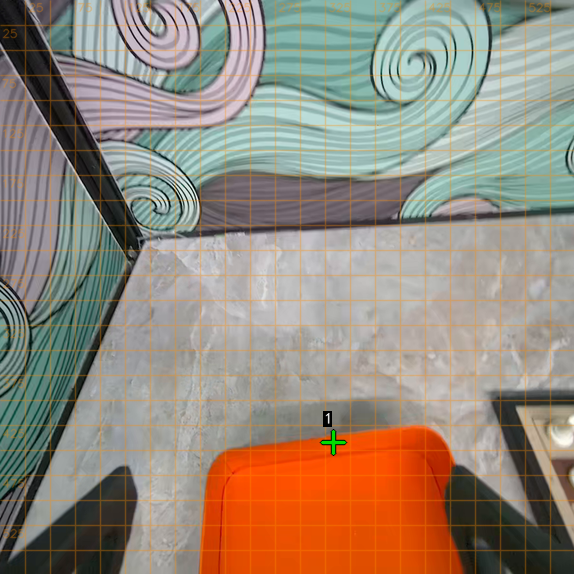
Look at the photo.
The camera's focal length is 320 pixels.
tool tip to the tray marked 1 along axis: 0.117 metres
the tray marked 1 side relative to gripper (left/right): right
